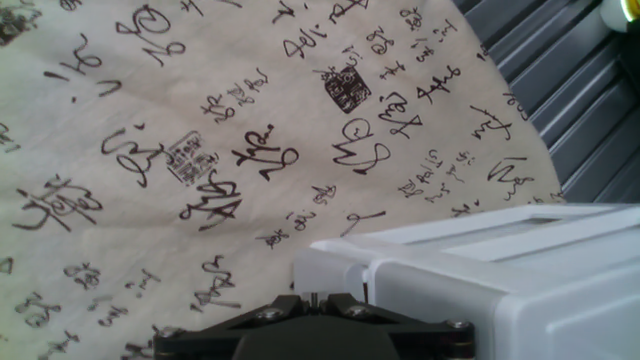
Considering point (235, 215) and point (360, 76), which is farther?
point (360, 76)

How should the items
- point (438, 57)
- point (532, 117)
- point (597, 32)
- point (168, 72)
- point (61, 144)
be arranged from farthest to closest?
point (597, 32)
point (532, 117)
point (438, 57)
point (168, 72)
point (61, 144)

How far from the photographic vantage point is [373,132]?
0.359 metres

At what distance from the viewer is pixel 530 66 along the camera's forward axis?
1.423 feet

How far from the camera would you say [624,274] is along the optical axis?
0.189m

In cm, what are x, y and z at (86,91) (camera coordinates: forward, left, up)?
(28.3, 14.8, 5.3)

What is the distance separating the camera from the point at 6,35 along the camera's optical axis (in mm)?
268

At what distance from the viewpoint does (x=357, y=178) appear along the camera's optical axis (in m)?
0.351

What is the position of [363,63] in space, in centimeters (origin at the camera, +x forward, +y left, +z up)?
(35.9, -3.2, 9.0)

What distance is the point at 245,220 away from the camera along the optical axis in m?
0.317

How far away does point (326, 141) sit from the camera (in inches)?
13.47

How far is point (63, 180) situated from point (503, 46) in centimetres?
37.7

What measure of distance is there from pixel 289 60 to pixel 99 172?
0.497 feet

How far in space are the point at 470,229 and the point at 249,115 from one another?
0.658 ft

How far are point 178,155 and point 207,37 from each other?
85 millimetres

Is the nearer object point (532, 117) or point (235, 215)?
point (235, 215)

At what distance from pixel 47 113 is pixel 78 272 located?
9.8 cm

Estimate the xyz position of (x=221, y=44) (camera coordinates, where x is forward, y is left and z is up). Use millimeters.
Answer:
(317, 72, 93)

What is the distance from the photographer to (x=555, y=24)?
0.447 metres

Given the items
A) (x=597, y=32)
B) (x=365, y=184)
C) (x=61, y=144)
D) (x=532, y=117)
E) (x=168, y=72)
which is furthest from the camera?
(x=597, y=32)

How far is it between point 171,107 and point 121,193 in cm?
6.4

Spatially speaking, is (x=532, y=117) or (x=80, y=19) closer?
(x=80, y=19)

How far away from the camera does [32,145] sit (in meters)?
0.270
